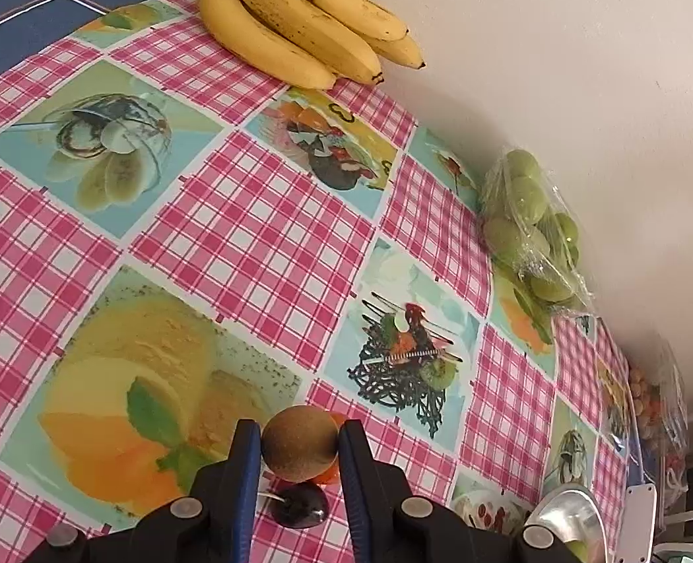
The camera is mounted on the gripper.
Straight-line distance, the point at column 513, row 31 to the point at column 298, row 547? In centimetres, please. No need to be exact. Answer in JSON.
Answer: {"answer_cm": 47}
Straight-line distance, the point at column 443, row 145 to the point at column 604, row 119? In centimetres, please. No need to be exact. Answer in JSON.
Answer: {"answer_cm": 20}
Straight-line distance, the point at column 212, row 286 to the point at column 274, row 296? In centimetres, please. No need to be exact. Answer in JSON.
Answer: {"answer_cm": 4}
